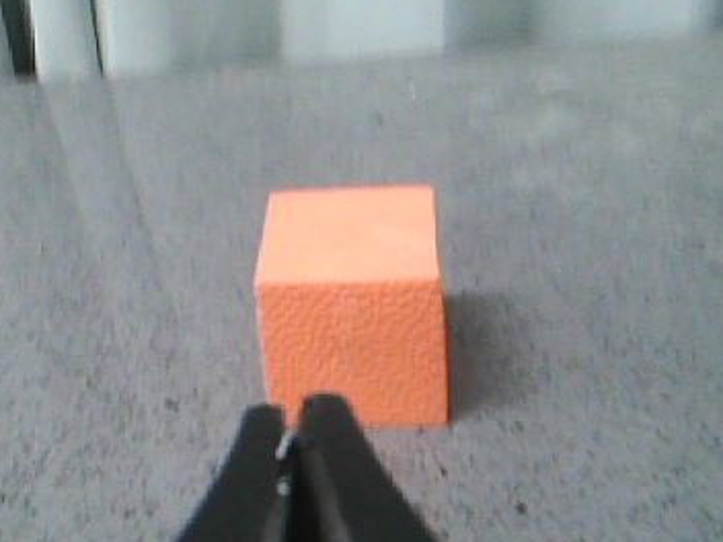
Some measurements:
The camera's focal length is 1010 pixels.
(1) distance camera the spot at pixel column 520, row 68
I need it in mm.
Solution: 627 mm
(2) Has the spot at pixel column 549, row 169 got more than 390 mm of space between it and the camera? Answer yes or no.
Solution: Yes
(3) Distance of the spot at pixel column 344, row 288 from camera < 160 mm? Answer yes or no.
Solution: No
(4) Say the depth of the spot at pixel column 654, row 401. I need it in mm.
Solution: 346 mm
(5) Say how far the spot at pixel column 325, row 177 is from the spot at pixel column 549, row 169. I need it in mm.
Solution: 110 mm
